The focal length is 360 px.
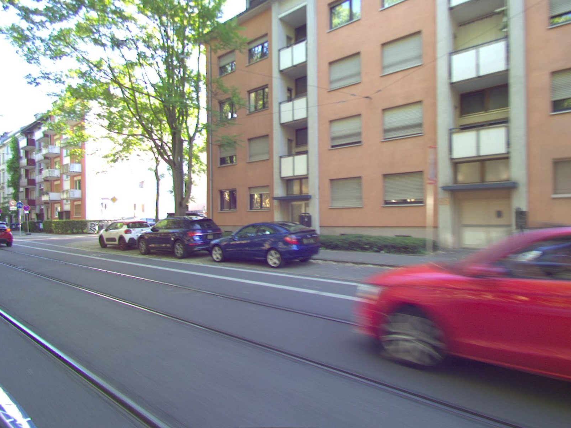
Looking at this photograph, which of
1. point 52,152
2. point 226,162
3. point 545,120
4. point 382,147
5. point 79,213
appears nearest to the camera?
point 545,120

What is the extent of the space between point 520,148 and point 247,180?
13.8 metres

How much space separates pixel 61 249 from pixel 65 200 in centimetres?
2146

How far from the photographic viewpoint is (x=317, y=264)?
38.5 feet

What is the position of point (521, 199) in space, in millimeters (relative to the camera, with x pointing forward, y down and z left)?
(12482, -469, -8143)

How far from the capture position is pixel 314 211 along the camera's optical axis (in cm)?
1805

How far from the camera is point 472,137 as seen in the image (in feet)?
44.2

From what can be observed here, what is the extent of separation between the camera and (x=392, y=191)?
624 inches

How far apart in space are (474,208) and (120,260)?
45.3ft

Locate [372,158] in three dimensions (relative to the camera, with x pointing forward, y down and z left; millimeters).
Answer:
(16309, -2470, -3938)

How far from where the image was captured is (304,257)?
1088 cm

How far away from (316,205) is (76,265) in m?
10.8

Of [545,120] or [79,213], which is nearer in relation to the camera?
[545,120]

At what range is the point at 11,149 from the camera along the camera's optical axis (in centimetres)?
5364

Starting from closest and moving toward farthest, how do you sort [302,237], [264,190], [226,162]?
[302,237] → [264,190] → [226,162]

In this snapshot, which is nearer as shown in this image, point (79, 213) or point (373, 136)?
point (373, 136)

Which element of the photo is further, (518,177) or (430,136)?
(430,136)

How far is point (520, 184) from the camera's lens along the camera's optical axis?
12469 millimetres

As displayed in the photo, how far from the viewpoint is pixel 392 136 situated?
15.8 m

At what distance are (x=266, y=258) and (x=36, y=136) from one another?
49055 millimetres

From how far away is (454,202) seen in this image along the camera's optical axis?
14.1 meters

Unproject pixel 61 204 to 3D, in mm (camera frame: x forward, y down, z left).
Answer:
(42032, -1037, 26881)

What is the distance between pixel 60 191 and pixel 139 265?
3774 cm
